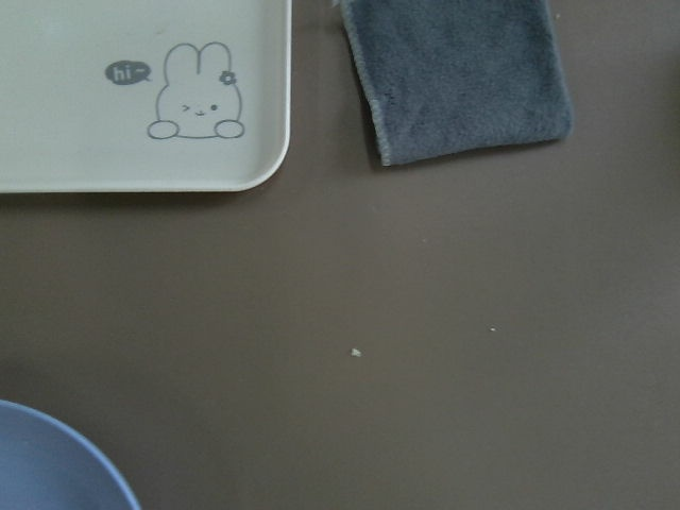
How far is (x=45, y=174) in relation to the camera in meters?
0.303

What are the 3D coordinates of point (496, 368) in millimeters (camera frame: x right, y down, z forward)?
(95, 70, 300)

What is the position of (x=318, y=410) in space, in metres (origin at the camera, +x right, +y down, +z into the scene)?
(-0.014, 0.095, 0.296)

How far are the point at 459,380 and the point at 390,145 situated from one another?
0.490 ft

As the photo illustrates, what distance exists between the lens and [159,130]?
30.7cm

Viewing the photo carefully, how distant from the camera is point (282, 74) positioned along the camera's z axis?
30.5 cm

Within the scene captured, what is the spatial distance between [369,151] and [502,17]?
0.123 m

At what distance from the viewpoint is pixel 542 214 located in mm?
310

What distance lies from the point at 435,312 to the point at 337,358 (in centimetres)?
6.6

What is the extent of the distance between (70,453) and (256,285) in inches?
5.41

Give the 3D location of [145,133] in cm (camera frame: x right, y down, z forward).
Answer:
(-12.3, -7.5, 30.7)

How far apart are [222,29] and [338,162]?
0.114m

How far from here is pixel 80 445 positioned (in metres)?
0.270

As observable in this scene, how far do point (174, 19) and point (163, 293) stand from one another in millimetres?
176

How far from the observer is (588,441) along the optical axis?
0.296 meters

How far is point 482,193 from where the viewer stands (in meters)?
0.311

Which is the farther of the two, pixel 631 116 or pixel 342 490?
pixel 631 116

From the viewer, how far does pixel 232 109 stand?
1.009 ft

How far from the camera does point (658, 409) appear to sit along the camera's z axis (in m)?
0.299

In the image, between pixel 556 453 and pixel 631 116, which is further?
pixel 631 116

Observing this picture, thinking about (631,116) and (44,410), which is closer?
(44,410)
